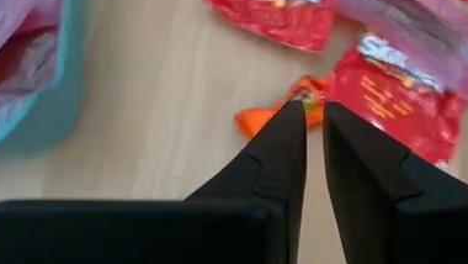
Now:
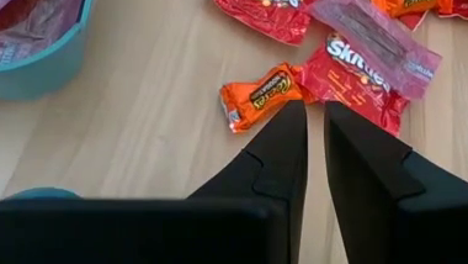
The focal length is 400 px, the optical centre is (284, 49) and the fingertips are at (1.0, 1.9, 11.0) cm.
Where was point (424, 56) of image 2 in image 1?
out of view
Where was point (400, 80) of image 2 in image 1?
[456, 75]
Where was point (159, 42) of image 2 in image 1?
[163, 71]
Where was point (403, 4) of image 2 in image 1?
out of view
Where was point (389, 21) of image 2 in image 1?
out of view
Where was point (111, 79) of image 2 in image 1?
[116, 122]
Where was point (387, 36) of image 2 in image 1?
[435, 19]
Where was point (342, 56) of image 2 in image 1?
[379, 55]
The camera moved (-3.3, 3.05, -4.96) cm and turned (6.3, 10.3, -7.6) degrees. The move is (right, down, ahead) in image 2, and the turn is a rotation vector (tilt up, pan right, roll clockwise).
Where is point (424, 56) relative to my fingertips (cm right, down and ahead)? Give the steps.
In image 1: out of view, so can't triangulate
Estimated depth ≈ 32.7 cm
Right of the camera = (x - centre x) * depth / focal length = (424 - 284) * 32.7 / 400 = 11.4 cm
Down from the camera = (y - centre y) * depth / focal length = (56 - 49) * 32.7 / 400 = 0.6 cm
Offset = (right, down, depth) - fingertips = (11.4, 0.6, 32.7) - (1.0, 1.9, 11.0) = (10.4, -1.3, 21.7) cm
Between the fingers? no
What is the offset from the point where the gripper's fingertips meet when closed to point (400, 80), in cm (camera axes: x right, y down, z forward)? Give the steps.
In image 1: (456, 75)
Lens distortion: small
With the camera's turn undone = (456, 75) rotated by (-6.3, -10.3, 7.6) degrees = (371, 134)
Disparity in y = 134 - 80 = 54 px
Pixels from centre = 134 - 49 = 85 px
Depth = (focal length * move down - pixels from centre * move ahead) / disparity = (400 * 3.05 - 85 * (-4.96)) / 54 = (1220 - (-421.6)) / 54 = 1641.6 / 54 = 30.4 cm
Right of the camera = (x - centre x) * depth / focal length = (400 - 284) * 30.4 / 400 = 8.8 cm
Down from the camera = (y - centre y) * depth / focal length = (80 - 49) * 30.4 / 400 = 2.4 cm
Offset = (right, down, depth) - fingertips = (8.8, 2.4, 30.4) - (1.0, 1.9, 11.0) = (7.8, 0.5, 19.4) cm
Between the fingers? no
